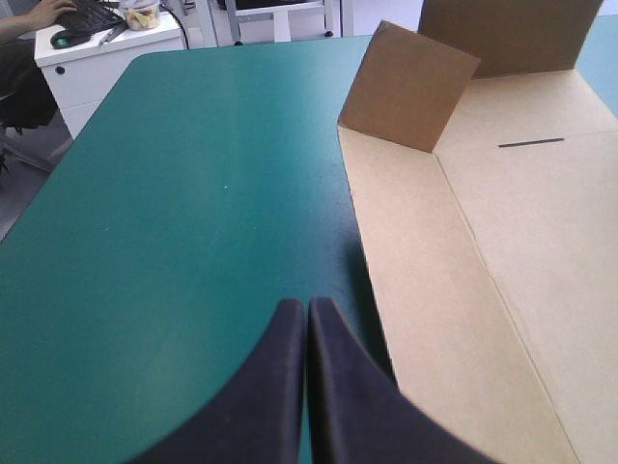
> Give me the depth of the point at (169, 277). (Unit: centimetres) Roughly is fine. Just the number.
35
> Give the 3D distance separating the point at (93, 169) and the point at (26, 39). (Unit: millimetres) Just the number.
1322
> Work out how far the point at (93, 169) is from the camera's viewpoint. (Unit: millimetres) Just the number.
477
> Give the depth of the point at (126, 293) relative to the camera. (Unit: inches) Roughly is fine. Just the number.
14
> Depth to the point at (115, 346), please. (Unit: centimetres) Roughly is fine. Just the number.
31
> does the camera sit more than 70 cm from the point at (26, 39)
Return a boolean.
true
